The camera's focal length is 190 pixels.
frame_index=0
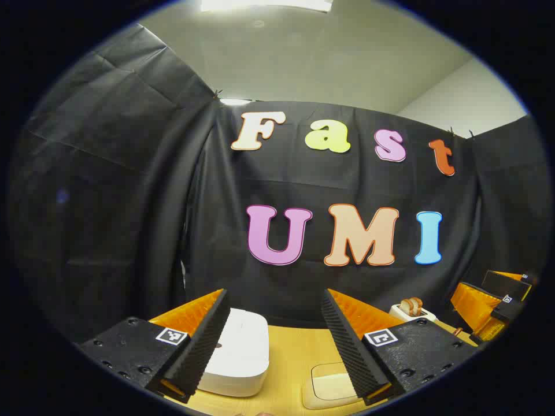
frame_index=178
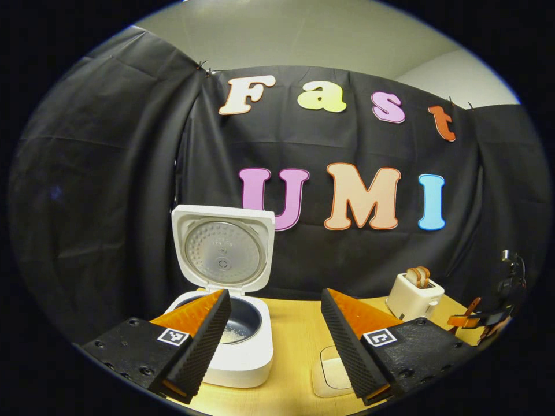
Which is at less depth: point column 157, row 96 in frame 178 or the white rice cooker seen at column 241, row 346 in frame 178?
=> the white rice cooker seen at column 241, row 346 in frame 178
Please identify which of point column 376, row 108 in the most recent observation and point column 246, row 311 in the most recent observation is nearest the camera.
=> point column 246, row 311 in the most recent observation
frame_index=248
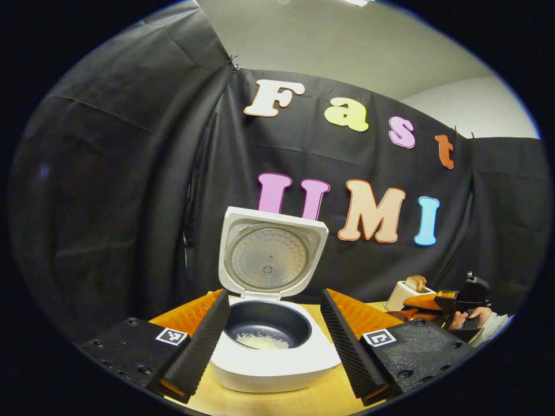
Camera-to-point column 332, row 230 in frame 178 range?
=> 72.4 cm
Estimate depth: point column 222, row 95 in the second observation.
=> 79.8 cm
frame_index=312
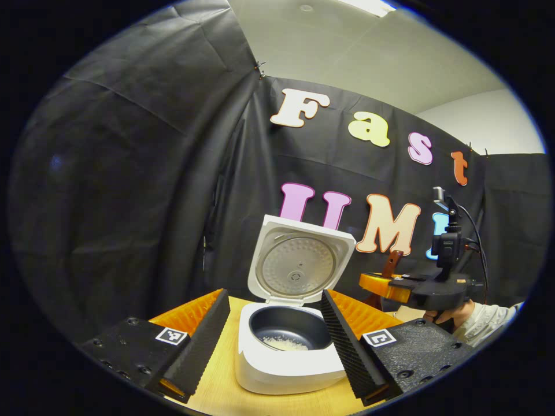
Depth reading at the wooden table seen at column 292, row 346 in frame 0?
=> 48.5 cm
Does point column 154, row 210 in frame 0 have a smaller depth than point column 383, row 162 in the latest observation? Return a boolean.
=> true
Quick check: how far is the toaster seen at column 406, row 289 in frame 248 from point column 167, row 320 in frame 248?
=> 79.1 cm
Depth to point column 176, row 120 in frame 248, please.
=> 51.4 cm
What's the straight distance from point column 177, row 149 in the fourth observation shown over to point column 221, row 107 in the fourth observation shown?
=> 33.0 cm
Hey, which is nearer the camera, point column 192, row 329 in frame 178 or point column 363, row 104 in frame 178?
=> point column 192, row 329 in frame 178
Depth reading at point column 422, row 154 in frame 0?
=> 74.3 cm
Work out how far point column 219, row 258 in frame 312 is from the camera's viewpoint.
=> 73.5 cm
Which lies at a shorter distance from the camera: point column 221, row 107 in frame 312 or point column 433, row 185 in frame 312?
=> point column 221, row 107 in frame 312
